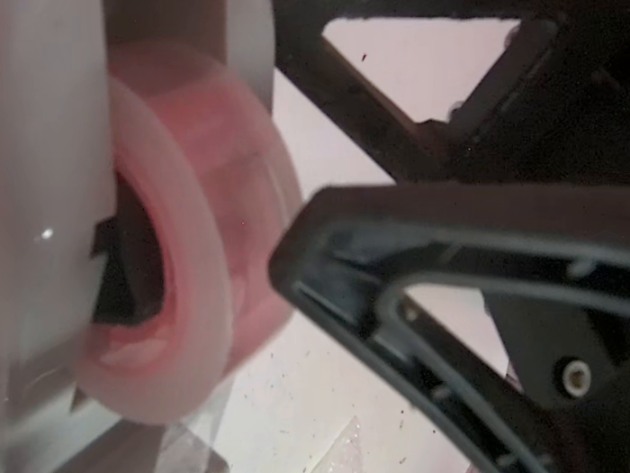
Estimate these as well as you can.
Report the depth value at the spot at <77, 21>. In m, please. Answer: 0.060
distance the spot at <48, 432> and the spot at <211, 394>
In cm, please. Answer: 2.9
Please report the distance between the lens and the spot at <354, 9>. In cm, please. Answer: 12.3
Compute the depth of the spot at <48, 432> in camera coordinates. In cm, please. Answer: 8.9
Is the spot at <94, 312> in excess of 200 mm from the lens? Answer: nope
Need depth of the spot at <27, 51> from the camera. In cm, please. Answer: 5.7
